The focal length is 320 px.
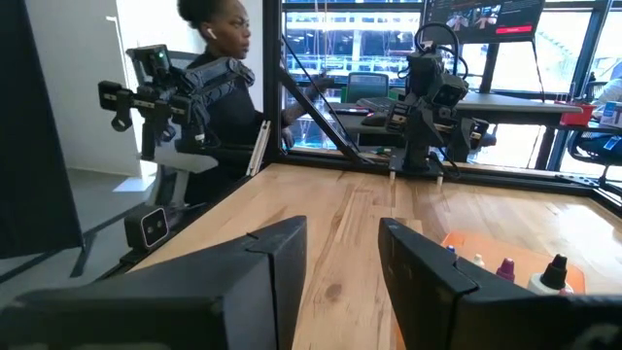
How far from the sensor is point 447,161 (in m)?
0.788

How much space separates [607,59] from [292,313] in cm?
344.4

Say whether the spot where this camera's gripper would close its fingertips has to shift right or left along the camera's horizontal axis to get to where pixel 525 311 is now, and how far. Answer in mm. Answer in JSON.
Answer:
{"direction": "right", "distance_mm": 17}

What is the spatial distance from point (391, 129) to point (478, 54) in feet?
4.831

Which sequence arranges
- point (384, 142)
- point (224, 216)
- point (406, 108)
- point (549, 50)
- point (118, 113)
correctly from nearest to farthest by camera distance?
point (224, 216)
point (406, 108)
point (118, 113)
point (384, 142)
point (549, 50)

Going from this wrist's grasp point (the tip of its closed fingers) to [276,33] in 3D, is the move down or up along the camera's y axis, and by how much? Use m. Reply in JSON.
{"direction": "up", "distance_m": 0.340}

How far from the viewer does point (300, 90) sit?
74.4 cm

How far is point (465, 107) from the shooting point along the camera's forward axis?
0.954m

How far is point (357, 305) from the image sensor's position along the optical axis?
336mm

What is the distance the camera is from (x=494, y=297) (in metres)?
0.056

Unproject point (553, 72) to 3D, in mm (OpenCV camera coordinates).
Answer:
(2016, -886, 2668)

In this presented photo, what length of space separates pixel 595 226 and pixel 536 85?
2.840 metres

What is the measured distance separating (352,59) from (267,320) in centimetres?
350.0

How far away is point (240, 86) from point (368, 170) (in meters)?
0.534

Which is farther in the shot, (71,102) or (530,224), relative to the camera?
(71,102)

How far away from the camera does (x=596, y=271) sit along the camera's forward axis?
1.349 feet

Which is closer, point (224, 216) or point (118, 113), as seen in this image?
point (224, 216)

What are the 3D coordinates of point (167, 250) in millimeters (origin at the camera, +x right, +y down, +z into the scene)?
(-200, 99, 416)

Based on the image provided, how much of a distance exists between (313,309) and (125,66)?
3019mm

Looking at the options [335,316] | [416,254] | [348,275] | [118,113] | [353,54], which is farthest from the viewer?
[353,54]

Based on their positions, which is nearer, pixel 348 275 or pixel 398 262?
pixel 398 262

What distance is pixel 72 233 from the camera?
5.342 ft

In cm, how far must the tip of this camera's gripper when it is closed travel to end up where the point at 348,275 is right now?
29.4

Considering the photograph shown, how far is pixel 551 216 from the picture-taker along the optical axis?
567 mm

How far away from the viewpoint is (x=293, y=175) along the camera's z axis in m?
0.720

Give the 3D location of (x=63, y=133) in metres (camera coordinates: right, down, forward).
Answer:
(-2.352, -0.389, 2.875)

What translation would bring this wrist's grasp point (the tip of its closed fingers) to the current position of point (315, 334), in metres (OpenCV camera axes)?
(-0.013, 0.133, 0.189)
